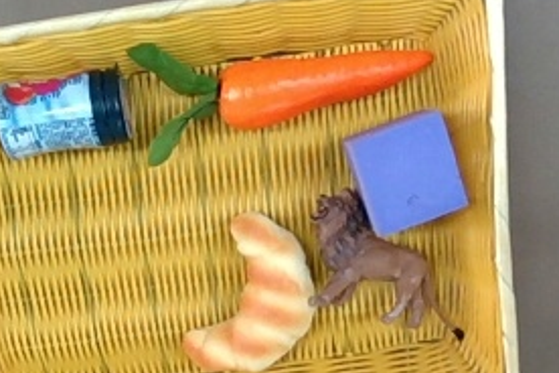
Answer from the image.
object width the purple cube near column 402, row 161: 6.1 centimeters
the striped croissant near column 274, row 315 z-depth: 52.7 centimeters
